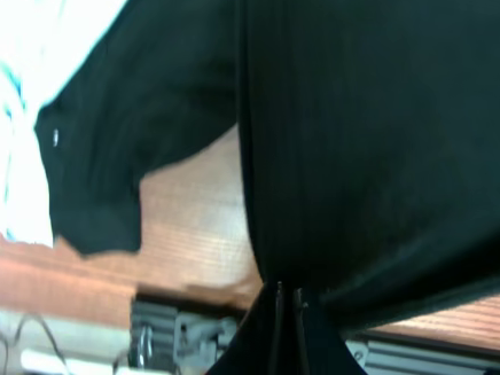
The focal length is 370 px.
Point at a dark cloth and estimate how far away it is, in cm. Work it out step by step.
Pixel: (142, 110)
Endpoints: (86, 60), (203, 147)
Apparent size = √((203 − 86)² + (147 − 60)²) = 146 px
Actual size ≈ 12.0 cm
Distance = focal length × actual size / apparent size = 370 × 12.0 / 146 = 30.4 cm
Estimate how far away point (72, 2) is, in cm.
29.2
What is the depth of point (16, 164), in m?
0.341
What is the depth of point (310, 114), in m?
0.301
